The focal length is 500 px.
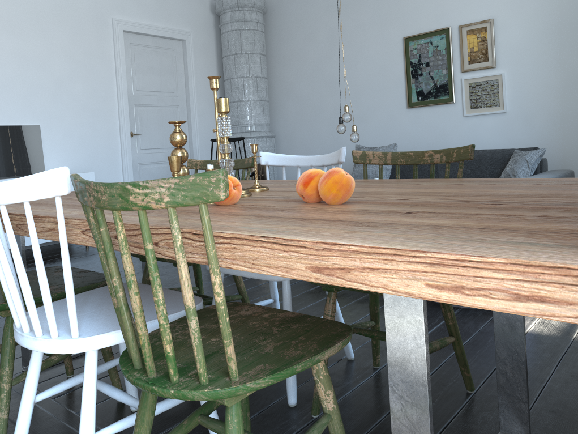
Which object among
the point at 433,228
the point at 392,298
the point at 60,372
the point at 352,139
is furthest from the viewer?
the point at 352,139

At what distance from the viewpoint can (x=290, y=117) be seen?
267 inches

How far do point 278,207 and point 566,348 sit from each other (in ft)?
4.89

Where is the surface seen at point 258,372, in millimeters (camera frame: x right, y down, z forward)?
(-55, 284, 960)

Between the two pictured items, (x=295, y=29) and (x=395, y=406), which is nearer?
(x=395, y=406)

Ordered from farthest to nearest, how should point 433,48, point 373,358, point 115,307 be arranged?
point 433,48
point 373,358
point 115,307

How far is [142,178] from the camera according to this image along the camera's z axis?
6079 mm

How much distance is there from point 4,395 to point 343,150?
4.46 ft

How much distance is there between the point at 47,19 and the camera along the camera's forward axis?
501 centimetres

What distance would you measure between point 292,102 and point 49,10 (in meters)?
3.13

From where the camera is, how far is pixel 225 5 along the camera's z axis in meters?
6.33

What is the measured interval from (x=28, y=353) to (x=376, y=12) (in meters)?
5.11

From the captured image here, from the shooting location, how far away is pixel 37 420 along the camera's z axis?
68.5 inches

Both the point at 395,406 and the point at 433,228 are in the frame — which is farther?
the point at 395,406

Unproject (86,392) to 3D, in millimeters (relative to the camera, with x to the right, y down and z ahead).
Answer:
(-477, 410, 1231)

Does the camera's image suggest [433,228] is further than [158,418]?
No

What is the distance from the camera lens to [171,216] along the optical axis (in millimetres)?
824

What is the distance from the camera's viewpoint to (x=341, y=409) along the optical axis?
1693 millimetres

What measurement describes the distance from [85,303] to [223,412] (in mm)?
590

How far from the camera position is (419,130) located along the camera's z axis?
5594 millimetres

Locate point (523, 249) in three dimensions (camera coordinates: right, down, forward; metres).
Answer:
(0.27, 0.04, 0.59)

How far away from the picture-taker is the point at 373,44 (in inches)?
228

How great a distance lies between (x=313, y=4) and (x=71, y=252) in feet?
13.7
